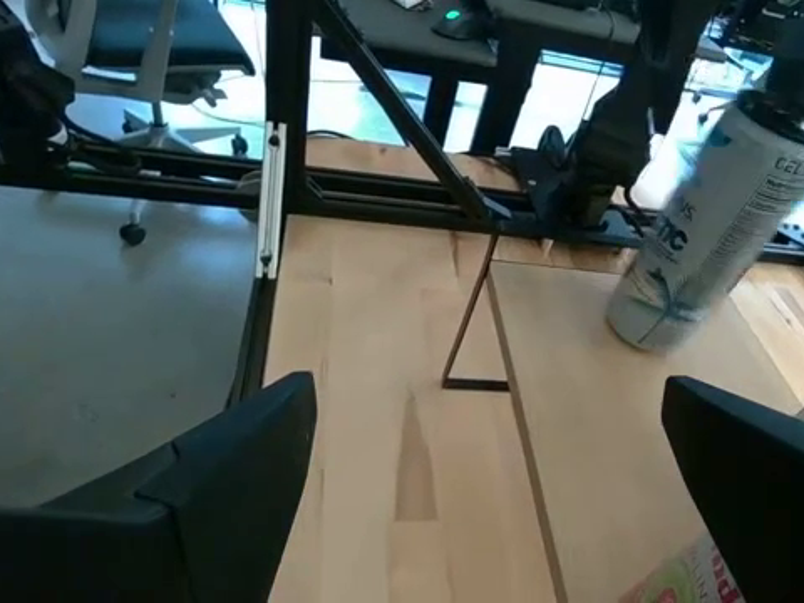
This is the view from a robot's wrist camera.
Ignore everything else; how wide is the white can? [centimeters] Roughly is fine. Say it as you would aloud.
six centimetres

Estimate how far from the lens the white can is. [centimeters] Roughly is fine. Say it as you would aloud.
twenty-nine centimetres

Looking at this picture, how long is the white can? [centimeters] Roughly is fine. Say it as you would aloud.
sixteen centimetres

